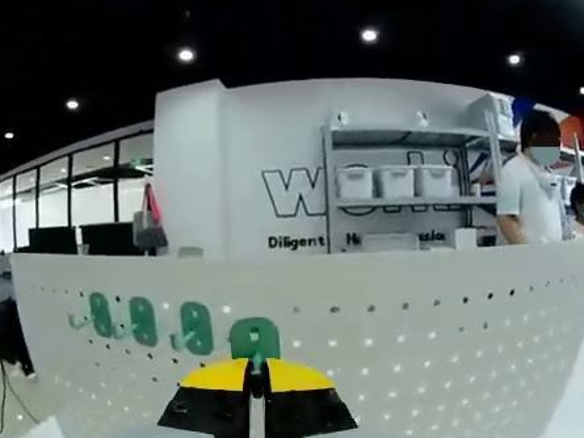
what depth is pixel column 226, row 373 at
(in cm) 8.7 cm
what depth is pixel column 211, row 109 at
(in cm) 241.7 cm
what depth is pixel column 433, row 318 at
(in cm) 17.6 cm
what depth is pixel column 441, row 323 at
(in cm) 17.5 cm
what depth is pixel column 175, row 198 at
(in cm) 243.2 cm
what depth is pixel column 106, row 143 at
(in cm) 324.5 cm
